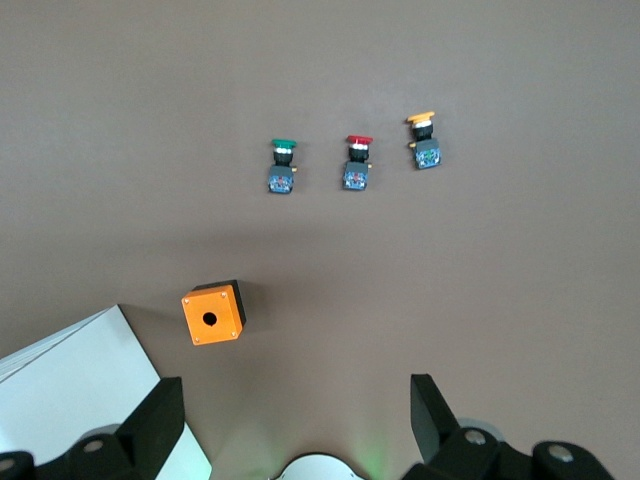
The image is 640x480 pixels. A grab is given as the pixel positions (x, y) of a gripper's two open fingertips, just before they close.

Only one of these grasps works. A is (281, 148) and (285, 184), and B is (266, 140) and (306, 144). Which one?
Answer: B

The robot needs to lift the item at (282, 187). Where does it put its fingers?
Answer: [[266, 164], [300, 168]]

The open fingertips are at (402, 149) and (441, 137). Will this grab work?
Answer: Yes

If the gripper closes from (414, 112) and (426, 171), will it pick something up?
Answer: Yes

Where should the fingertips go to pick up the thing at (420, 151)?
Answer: [[403, 146], [440, 138]]

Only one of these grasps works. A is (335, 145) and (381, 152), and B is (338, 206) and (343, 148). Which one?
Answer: A

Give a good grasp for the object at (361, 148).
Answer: [[339, 160], [377, 166]]

